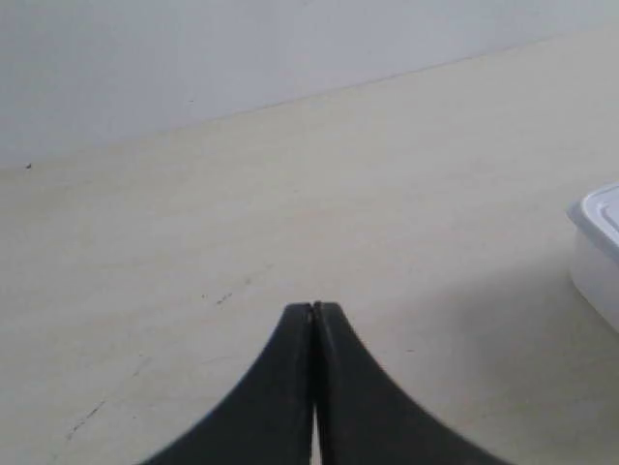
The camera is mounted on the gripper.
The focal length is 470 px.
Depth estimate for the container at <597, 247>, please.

Approx. 28.6 centimetres

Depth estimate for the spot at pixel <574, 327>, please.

Approx. 30.8 centimetres

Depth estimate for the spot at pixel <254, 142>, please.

Approx. 59.3 centimetres

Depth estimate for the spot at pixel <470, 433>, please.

Approx. 26.4 centimetres

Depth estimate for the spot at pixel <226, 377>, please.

Approx. 31.9 centimetres

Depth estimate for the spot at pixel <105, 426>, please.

Approx. 30.3 centimetres

